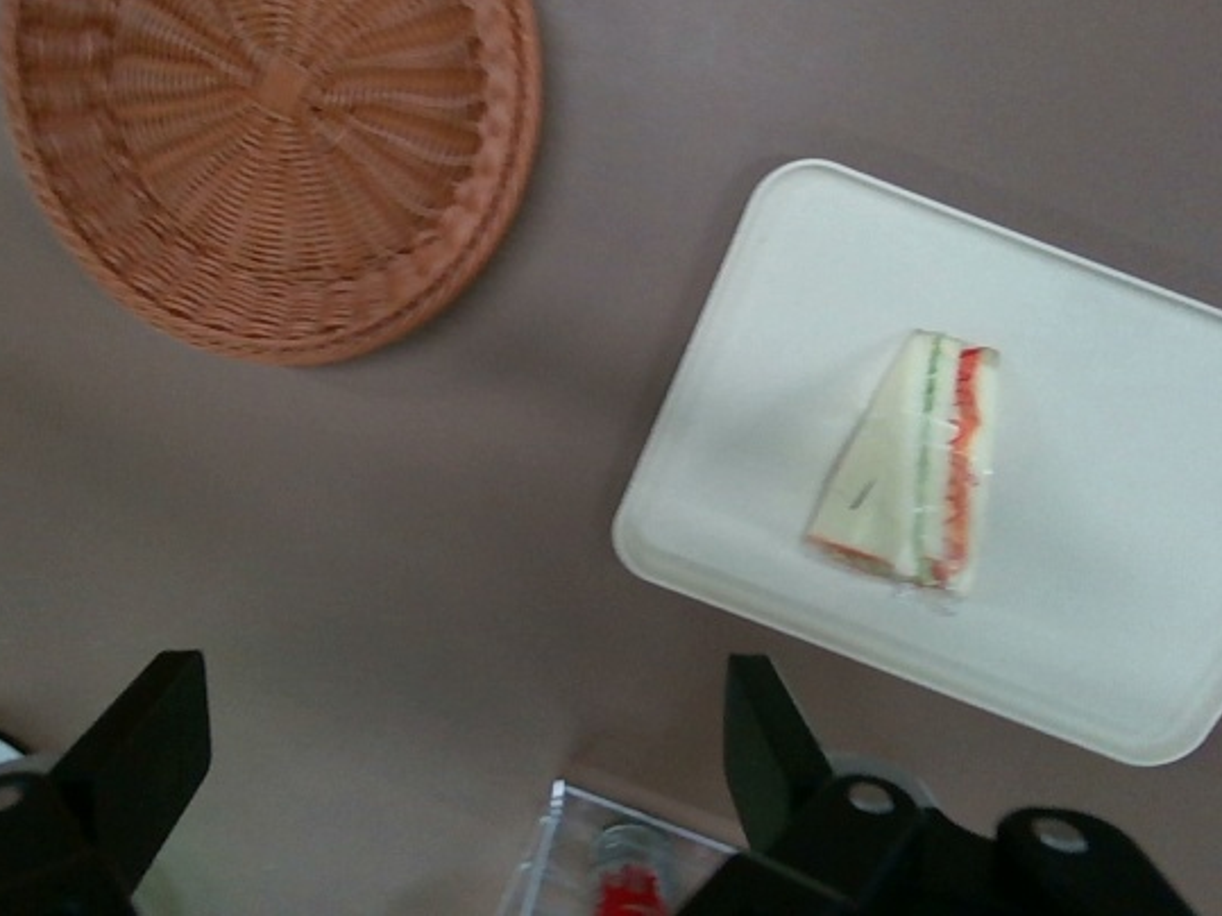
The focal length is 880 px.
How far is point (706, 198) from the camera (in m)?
0.488
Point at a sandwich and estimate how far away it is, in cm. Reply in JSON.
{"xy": [917, 463], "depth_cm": 44.0}
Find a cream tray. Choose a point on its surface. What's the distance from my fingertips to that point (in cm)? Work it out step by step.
Where the fingertips would meet: at (473, 665), depth ≈ 16.3 cm
Cream tray: at (1123, 601), depth ≈ 51.6 cm
Forward = object depth - fingertip depth = 51.6 - 16.3 = 35.3 cm
Right of the fingertips ≈ 35.8 cm
Down from the fingertips ≈ 7.7 cm
Straight-line distance = √(forward² + right² + down²) = √(35.3² + 35.8² + 7.7²) = 50.9 cm
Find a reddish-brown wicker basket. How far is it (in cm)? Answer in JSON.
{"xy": [273, 78], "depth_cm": 48.9}
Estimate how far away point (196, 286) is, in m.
0.509
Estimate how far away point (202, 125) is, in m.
0.501
